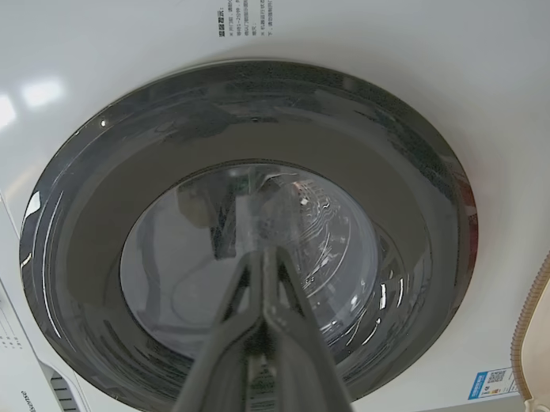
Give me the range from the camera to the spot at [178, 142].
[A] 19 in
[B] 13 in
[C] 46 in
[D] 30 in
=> B
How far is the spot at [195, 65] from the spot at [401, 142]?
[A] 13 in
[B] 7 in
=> B
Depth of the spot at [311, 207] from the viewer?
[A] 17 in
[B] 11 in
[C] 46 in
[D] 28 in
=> A
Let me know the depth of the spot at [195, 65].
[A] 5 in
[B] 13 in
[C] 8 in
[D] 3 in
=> B
